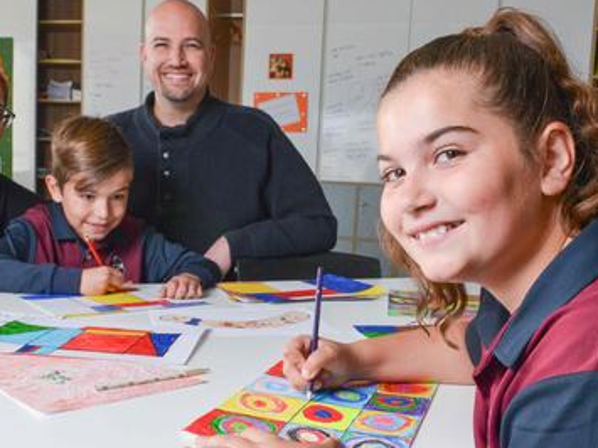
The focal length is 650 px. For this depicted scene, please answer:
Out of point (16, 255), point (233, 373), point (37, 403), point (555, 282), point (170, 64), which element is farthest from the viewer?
point (170, 64)

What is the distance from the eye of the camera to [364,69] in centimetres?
422

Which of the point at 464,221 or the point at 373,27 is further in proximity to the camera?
the point at 373,27

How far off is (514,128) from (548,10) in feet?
12.3

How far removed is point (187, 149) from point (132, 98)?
103 inches

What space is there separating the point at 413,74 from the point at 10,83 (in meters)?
4.54

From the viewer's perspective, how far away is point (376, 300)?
151cm

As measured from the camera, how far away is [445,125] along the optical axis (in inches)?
27.1

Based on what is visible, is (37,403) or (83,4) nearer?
(37,403)

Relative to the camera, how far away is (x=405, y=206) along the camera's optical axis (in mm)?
714

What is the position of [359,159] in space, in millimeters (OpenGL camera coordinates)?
(408, 439, -4341)

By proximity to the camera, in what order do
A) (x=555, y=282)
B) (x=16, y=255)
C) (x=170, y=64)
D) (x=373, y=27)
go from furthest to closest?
(x=373, y=27)
(x=170, y=64)
(x=16, y=255)
(x=555, y=282)

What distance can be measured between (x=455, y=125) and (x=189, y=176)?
1518mm

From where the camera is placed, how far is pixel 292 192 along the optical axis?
7.35ft

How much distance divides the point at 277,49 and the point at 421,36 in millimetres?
958

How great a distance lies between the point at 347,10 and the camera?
4.18 m

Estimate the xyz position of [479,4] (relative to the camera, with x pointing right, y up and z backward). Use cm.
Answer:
(114, 139, -404)

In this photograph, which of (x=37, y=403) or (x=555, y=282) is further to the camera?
(x=37, y=403)

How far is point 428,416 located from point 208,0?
398 centimetres

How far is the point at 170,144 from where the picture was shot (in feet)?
6.93

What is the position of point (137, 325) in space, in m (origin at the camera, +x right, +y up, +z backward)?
(-0.29, -0.18, -1.18)

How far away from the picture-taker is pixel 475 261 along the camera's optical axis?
27.6 inches

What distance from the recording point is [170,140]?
2.12 m
